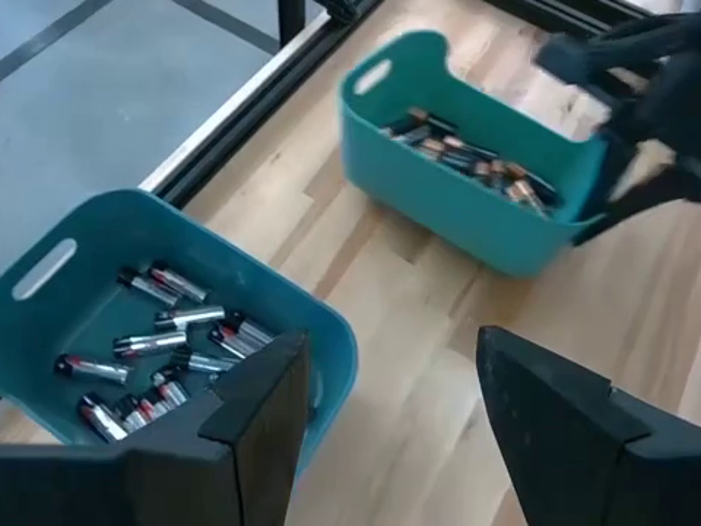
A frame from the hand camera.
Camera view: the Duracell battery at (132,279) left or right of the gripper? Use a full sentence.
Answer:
Relative to the end effector, the Duracell battery at (132,279) falls on the left.
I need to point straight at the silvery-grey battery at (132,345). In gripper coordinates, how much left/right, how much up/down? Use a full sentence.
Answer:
The in-plane displacement from the gripper axis to the silvery-grey battery at (132,345) amounts to 16.7 cm to the left and 10.7 cm down.
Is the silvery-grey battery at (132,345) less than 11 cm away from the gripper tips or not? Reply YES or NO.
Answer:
NO
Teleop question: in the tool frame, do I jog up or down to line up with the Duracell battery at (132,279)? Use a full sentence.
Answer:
In the end effector's frame, the vertical direction toward the Duracell battery at (132,279) is down.
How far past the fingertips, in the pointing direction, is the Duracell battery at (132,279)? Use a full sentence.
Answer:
Only counting the approach direction, the Duracell battery at (132,279) is forward of the fingertip plane by 22.4 cm.
